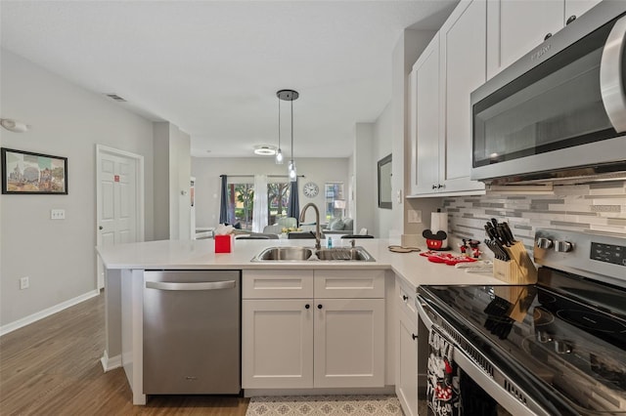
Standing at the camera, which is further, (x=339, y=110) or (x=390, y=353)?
(x=339, y=110)

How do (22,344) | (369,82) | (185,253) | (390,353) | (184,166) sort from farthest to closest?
(184,166), (369,82), (22,344), (185,253), (390,353)

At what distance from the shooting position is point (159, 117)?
4848 millimetres

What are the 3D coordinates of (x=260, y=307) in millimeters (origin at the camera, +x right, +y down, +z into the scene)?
(-310, 588, 1774)

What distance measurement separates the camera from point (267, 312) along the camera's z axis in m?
1.78

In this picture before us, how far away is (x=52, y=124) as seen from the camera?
327 centimetres

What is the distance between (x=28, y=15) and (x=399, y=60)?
287 centimetres

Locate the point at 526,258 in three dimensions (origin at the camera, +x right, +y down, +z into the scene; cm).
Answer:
(92, 22, 129)

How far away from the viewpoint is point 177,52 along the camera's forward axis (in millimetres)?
2736

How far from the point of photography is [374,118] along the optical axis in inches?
193

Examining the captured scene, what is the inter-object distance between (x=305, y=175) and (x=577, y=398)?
8.59 metres

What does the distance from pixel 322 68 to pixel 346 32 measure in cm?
66

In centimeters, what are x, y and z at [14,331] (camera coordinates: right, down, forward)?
(-278, 115, 279)

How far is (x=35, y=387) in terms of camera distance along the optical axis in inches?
77.9

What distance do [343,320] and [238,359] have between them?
0.67 metres

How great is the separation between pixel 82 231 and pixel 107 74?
6.19 ft

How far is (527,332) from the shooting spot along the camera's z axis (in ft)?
2.69

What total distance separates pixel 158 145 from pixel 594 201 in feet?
18.3

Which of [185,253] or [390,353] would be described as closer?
[390,353]

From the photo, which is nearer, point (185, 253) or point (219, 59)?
point (185, 253)

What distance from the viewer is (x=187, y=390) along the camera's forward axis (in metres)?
1.79

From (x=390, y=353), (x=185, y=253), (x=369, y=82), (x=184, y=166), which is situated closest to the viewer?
(x=390, y=353)

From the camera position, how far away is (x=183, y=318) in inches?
69.6
